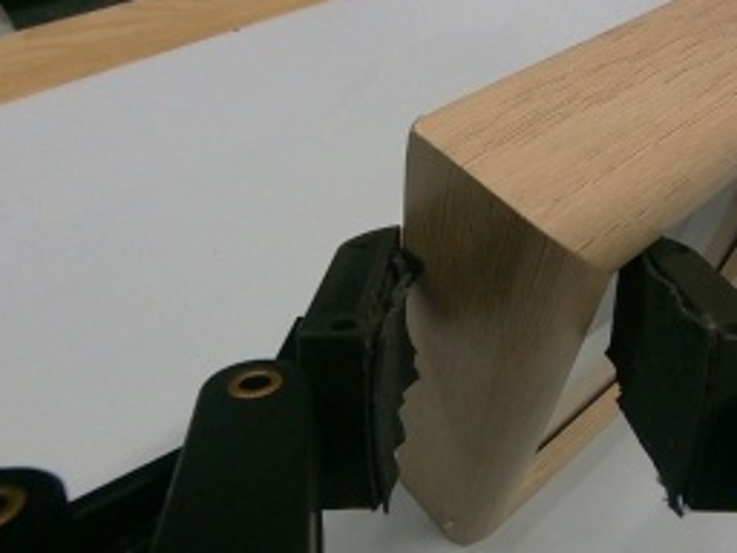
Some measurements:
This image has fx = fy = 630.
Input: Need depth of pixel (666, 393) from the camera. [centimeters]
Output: 7.4 centimetres
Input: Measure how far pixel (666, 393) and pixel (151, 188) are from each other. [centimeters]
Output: 22.3 centimetres
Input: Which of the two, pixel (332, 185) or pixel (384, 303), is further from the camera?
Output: pixel (332, 185)
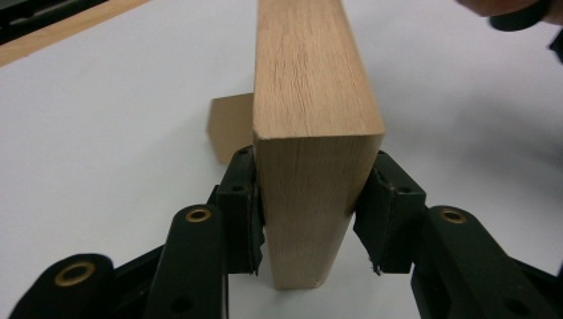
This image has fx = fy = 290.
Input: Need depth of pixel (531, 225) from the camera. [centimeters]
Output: 17.1 centimetres
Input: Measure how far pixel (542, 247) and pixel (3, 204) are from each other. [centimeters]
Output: 33.6 centimetres
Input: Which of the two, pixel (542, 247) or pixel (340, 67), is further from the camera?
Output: pixel (542, 247)
